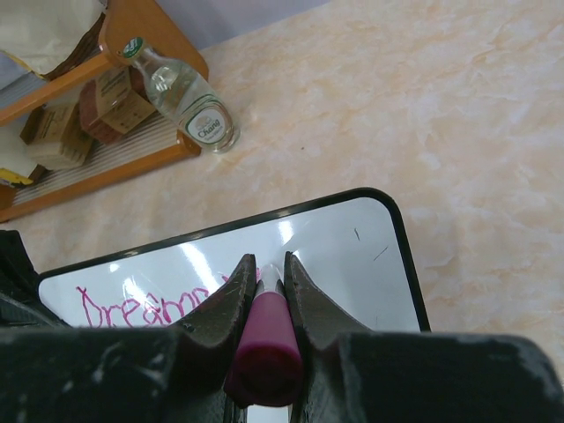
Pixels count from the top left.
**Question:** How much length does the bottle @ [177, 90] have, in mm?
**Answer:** about 166 mm

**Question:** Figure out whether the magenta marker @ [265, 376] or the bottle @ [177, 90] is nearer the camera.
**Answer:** the magenta marker

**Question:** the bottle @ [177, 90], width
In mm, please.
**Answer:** about 63 mm

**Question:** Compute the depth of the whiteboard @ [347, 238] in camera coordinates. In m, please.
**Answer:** about 0.204 m

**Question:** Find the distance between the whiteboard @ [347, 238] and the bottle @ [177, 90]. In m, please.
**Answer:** about 0.285 m

